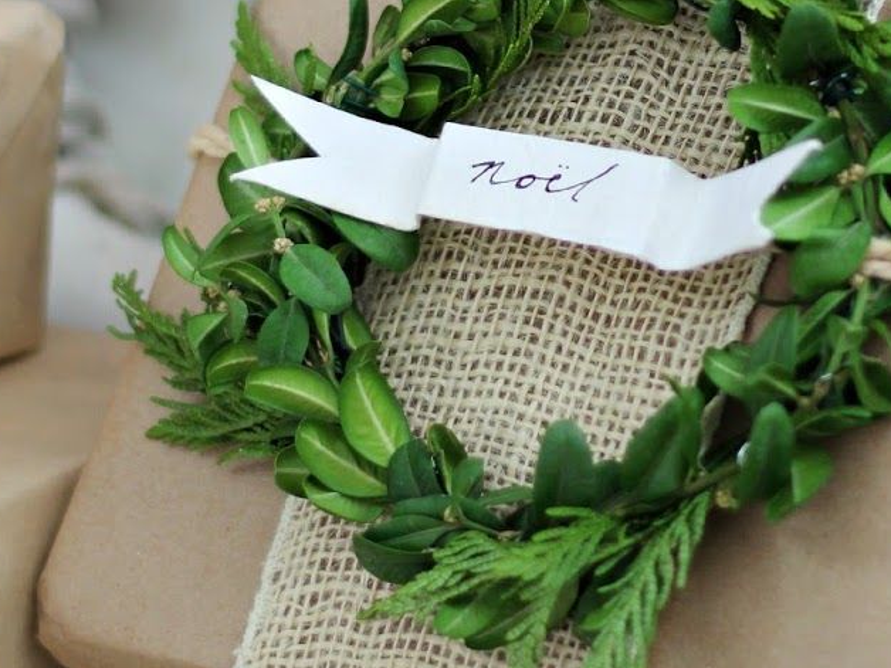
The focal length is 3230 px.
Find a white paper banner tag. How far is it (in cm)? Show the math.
Location: (524, 186)
Edges: (239, 172), (761, 217)
Size in the image = √((761 - 239)² + (217 - 172)²) = 524 px
Real size ≈ 12.7 cm
Distance = focal length × real size / size in the image = 3230 × 12.7 / 524 = 78.3 cm
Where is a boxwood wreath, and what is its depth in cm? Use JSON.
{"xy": [715, 417], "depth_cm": 76.0}
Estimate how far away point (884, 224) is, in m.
0.762
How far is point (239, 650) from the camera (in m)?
0.802
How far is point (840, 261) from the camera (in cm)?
74.7
